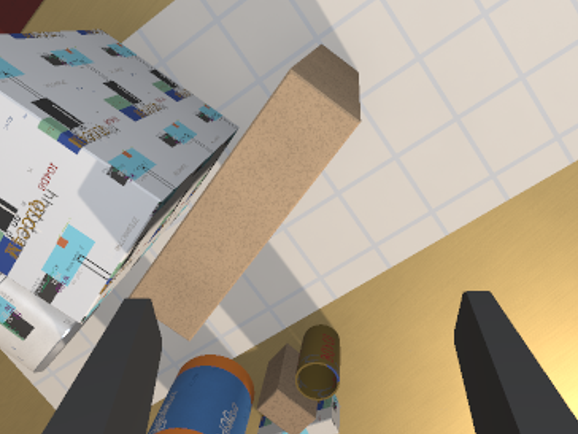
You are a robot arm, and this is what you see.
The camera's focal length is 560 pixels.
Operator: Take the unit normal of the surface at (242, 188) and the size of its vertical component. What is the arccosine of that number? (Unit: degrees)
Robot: 0
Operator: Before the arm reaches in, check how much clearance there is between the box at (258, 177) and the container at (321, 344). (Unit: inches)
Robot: 4.2
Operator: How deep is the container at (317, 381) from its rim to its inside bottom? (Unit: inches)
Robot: 1.9
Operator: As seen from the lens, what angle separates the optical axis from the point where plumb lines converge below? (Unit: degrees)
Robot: 21
